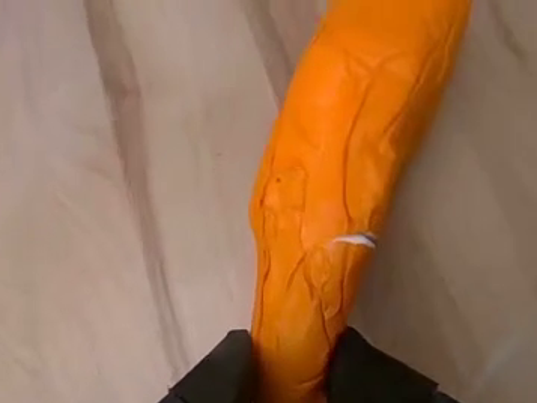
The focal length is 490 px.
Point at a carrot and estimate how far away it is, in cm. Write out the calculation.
Pixel: (375, 68)
Endpoints: (258, 178), (383, 223)
Apparent size = √((383 - 258)² + (223 - 178)²) = 133 px
Actual size ≈ 2.7 cm
Distance = focal length · actual size / apparent size = 490 · 2.7 / 133 = 9.9 cm
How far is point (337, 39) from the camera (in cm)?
9.8
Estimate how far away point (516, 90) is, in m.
0.135
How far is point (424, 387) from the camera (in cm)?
7.5
